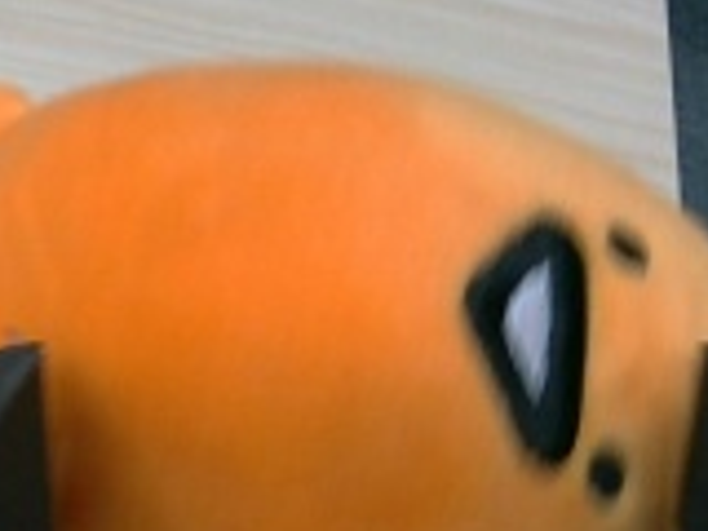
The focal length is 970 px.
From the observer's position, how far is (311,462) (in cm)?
8.5

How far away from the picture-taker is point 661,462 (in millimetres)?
95

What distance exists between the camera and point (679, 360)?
0.098 meters

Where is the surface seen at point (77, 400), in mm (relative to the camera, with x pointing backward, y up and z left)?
(-91, -13, 27)

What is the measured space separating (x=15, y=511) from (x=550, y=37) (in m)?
0.280

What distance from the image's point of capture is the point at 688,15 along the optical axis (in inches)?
56.68

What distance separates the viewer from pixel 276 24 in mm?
310

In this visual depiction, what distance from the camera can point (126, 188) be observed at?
97 mm

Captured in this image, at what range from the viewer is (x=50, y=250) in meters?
0.096

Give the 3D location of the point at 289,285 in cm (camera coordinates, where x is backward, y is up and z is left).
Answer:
(-8.9, -0.2, 0.6)

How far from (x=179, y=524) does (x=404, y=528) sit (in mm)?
21

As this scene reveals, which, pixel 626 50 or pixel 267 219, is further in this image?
pixel 626 50

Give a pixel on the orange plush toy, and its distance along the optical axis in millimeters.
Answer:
(298, 475), 86 millimeters

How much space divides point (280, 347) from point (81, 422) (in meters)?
0.022

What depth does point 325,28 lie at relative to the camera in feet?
1.022

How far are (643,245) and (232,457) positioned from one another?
4.8 cm

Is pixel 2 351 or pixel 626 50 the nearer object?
pixel 2 351
